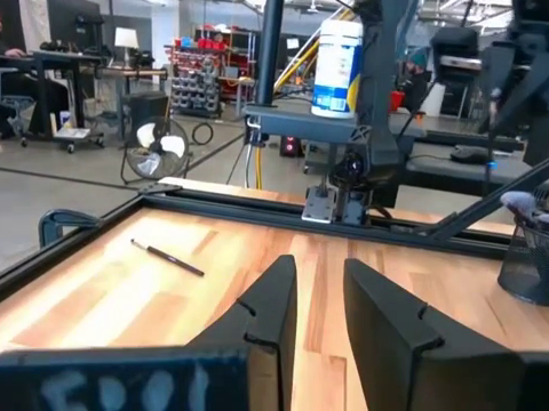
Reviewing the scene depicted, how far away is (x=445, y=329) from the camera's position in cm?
6.4

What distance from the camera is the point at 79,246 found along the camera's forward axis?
0.511m

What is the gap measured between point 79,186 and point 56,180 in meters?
0.263

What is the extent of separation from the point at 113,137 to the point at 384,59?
14.122ft

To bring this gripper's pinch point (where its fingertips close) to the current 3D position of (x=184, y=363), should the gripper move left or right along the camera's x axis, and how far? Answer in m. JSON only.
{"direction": "left", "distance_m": 0.024}

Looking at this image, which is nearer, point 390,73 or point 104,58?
point 390,73

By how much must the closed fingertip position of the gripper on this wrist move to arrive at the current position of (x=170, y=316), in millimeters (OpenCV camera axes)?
(-124, 98, 287)

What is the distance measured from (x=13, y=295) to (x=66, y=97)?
4173 millimetres

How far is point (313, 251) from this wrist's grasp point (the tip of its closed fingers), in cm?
45.4

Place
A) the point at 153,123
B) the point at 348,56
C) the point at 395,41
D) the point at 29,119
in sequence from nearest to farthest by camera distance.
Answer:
1. the point at 395,41
2. the point at 348,56
3. the point at 153,123
4. the point at 29,119

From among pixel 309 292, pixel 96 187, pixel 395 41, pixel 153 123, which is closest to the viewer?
pixel 309 292

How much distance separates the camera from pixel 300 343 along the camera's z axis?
371 millimetres

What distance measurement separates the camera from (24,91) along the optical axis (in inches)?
151.89

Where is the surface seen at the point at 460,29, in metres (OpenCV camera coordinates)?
(0.179, -0.170, 0.348)

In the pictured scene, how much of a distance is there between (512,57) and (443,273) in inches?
12.33

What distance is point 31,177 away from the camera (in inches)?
122.19

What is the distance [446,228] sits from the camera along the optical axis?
1.908 feet

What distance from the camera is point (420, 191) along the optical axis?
91.0cm

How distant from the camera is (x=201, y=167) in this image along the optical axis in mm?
3483

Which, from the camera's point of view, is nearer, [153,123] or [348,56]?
[348,56]

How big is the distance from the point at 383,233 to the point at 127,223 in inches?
16.32

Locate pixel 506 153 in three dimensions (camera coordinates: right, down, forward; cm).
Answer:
(68.2, -15.3, 105.4)

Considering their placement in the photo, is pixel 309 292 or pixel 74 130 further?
pixel 74 130

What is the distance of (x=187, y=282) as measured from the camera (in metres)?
0.458

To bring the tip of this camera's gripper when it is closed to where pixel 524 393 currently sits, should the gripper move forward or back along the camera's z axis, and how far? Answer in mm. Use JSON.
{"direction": "back", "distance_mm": 72}

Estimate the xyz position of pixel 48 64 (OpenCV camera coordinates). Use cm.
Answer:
(-222.2, -139.2, 372.9)

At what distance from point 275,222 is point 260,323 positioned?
0.565 m
